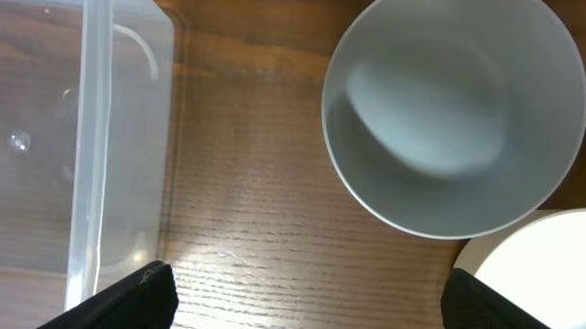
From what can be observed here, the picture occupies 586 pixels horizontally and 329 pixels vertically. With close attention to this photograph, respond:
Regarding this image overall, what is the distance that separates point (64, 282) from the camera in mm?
230

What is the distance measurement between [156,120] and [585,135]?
24.9 centimetres

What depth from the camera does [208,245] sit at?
225 mm

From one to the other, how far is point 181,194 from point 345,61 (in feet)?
0.40

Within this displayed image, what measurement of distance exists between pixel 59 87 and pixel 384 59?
7.45 inches

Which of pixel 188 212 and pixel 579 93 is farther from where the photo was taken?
pixel 188 212

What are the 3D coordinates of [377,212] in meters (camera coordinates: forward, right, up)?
(0.172, 0.039, -0.022)

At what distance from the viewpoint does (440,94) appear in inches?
8.25

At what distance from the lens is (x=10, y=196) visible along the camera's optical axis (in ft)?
0.74

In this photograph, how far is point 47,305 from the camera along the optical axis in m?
0.23

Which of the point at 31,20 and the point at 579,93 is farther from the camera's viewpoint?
the point at 31,20

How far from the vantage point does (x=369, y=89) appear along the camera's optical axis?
0.21m

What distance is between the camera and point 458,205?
0.635 feet

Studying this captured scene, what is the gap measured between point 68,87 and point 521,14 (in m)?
0.24

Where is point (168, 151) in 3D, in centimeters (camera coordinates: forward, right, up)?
(22.0, -7.3, 0.7)

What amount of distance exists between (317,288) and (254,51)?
145mm

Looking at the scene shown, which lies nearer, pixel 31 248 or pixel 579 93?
pixel 579 93

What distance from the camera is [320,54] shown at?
0.694 feet

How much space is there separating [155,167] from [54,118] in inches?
2.60

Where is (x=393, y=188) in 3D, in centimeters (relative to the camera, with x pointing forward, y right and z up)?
(20.9, 5.7, -1.4)

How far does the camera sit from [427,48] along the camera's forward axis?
0.682ft
